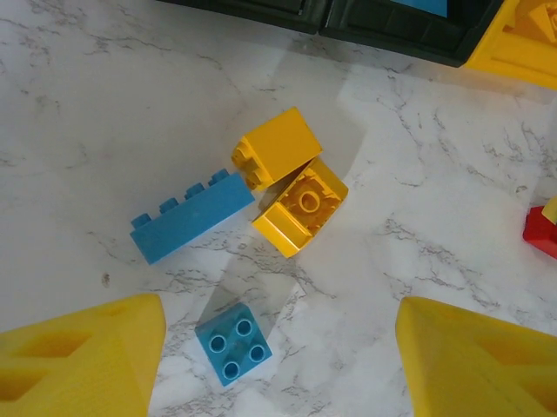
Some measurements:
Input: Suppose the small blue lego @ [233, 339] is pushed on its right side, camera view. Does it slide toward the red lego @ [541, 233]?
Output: no
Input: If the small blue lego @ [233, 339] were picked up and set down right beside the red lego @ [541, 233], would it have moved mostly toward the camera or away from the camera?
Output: away from the camera
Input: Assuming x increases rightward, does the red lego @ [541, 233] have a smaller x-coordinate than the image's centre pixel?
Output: no
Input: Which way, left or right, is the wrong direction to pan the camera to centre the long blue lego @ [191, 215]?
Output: right
